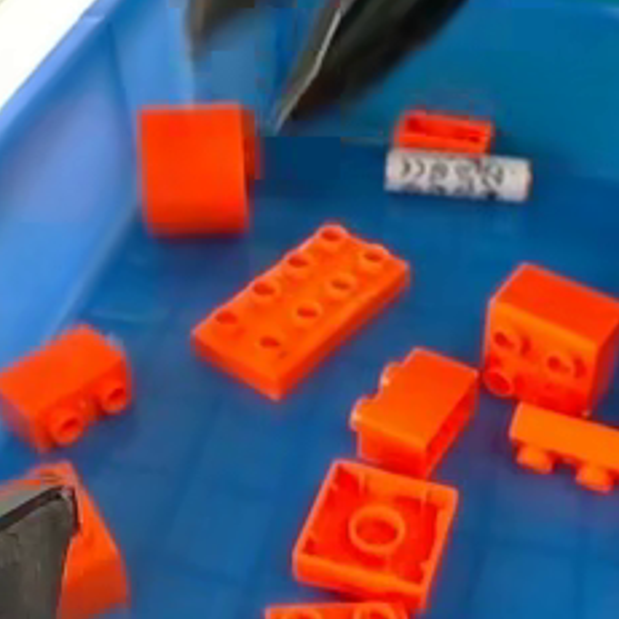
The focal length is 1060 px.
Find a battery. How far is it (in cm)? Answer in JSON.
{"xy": [414, 170], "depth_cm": 32.6}
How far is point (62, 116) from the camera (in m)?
0.282
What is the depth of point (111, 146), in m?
0.311
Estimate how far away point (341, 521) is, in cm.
24.0
